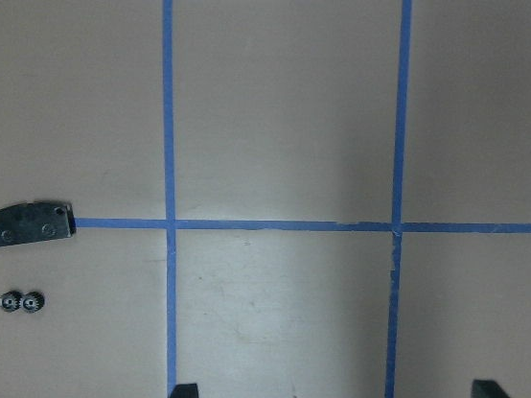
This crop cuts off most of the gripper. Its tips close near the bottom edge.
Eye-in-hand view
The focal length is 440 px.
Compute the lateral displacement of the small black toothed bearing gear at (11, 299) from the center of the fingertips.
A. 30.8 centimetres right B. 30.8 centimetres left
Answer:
B
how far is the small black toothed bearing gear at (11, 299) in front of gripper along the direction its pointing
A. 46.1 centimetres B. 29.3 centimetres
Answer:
B
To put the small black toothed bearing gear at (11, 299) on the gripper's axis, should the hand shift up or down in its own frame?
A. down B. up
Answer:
A
